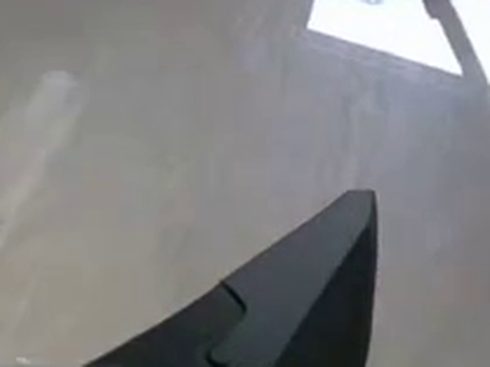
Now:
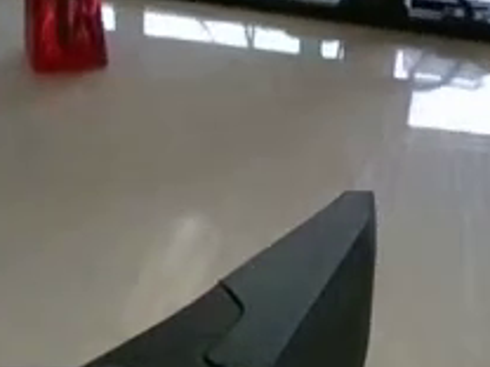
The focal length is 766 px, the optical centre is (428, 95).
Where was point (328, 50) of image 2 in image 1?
out of view
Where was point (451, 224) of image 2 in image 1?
[337, 118]
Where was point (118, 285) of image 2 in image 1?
out of view
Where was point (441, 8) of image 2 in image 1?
out of view
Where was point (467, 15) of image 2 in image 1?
out of view
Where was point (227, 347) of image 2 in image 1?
on the gripper
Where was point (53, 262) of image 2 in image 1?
out of view
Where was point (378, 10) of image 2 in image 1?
out of view
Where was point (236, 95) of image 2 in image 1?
out of view
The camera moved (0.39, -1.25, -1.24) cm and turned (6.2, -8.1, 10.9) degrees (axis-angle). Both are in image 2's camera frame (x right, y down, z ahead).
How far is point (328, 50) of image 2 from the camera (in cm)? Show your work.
In image 1: out of view, so can't triangulate
Estimated depth ≈ 67.4 cm
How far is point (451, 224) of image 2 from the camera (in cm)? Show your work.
In image 1: (337, 118)
Lens distortion: small
Corrected for the turn = (337, 118) rotated by (-6.2, 8.1, -10.9) degrees = (459, 207)
Disparity in y = 207 - 224 = -17 px
Pixels from centre = 207 - 95 = 112 px
Depth = (focal length * move down - pixels from centre * move ahead) / disparity = (766 * (-1.25) - 112 * (-1.24)) / (-17) = (-957.5 - (-138.88)) / (-17) = -818.62 / (-17) = 48.2 cm
